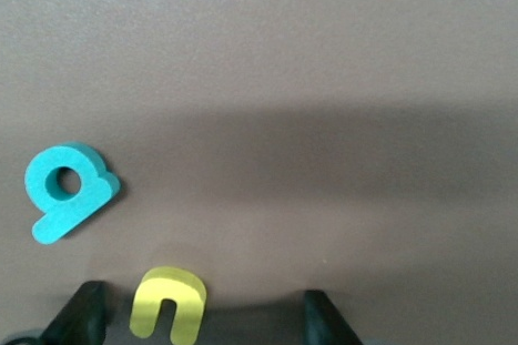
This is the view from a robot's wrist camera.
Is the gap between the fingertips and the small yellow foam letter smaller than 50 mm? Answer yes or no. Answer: Yes.
